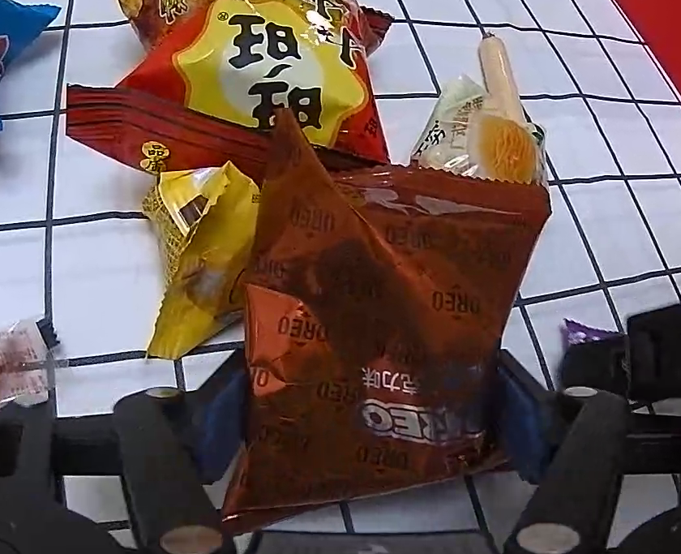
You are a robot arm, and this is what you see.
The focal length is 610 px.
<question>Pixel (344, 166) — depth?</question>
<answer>13.6 centimeters</answer>
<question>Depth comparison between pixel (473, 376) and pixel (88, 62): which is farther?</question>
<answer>pixel (88, 62)</answer>
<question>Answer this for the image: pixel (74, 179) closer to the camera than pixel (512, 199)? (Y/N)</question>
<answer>N</answer>
